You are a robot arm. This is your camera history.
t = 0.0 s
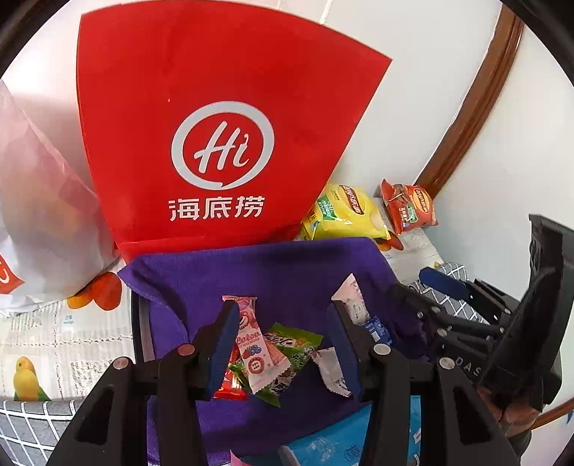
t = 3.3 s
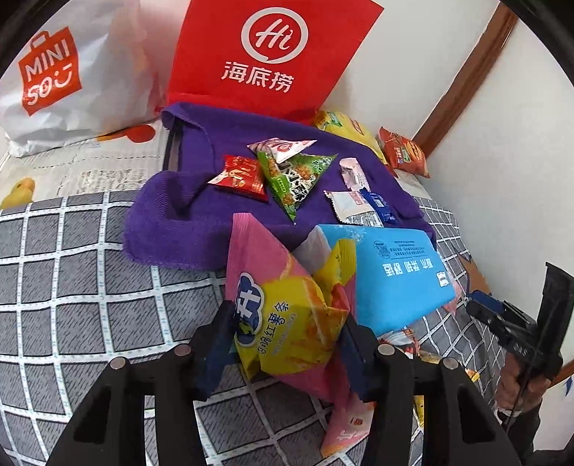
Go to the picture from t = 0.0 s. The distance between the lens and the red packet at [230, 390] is 6.3 inches.
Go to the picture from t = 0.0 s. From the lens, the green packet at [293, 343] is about 7.3 inches away.
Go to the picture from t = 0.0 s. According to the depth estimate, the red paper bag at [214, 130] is 6.0 inches from the camera.
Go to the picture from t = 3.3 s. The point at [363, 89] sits 17.3 inches from the camera.
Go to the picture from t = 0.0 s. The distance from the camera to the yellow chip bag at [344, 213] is 13.8 inches.
